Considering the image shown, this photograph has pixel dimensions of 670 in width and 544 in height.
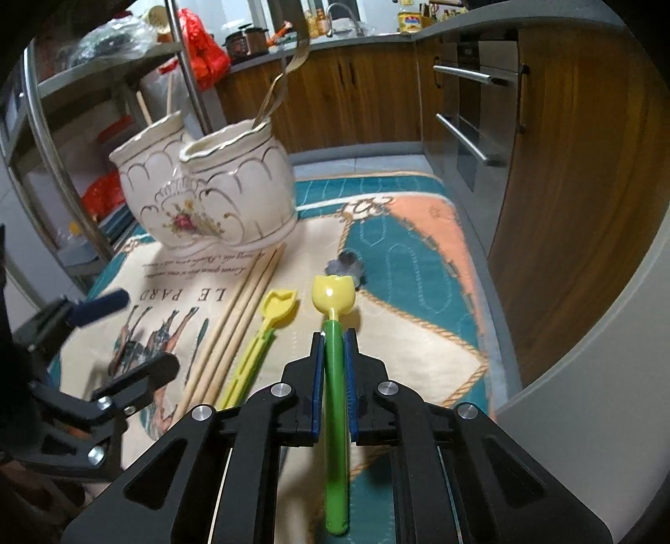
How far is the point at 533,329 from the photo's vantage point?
40.4cm

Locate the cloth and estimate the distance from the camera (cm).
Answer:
(423, 322), 14.2 cm

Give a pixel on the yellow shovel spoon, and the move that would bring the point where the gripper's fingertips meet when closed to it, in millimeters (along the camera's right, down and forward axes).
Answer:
[260,335], offset (-47, -1, 20)

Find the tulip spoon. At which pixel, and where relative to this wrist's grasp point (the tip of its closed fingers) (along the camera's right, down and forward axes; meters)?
[334, 293], offset (-0.002, -0.027, 0.012)

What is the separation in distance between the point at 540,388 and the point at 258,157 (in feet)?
1.359

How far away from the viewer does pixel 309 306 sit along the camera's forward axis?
0.167m

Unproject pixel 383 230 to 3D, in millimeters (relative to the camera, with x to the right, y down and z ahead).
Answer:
(38, -38, 204)

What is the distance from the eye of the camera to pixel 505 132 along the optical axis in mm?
423

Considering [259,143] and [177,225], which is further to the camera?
[177,225]

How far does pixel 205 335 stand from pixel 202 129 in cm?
83.5

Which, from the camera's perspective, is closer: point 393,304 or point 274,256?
point 393,304

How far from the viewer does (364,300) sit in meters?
0.162

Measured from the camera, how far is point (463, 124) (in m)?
0.667

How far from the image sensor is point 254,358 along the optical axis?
13.9 centimetres

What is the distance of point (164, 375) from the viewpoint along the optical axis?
107 millimetres

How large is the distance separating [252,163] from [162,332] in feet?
0.488

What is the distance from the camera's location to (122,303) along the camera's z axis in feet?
0.509

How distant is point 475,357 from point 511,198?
0.525m

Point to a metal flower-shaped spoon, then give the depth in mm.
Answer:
(346, 268), 181 mm

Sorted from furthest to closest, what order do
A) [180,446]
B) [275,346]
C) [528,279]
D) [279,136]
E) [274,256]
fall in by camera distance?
[279,136] → [528,279] → [274,256] → [275,346] → [180,446]

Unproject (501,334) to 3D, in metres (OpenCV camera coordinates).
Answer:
(0.435, 0.153, 0.564)
